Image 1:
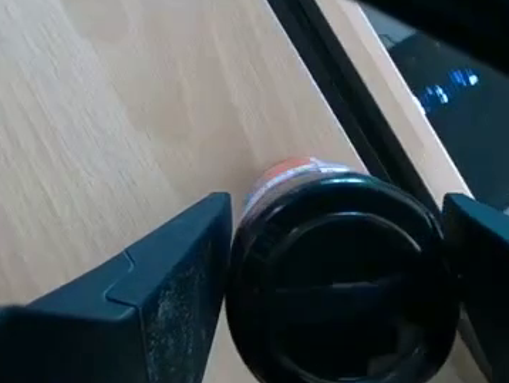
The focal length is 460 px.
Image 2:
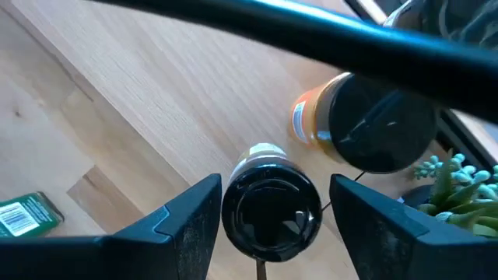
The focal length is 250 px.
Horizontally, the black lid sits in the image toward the right.
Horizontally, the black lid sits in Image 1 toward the right.
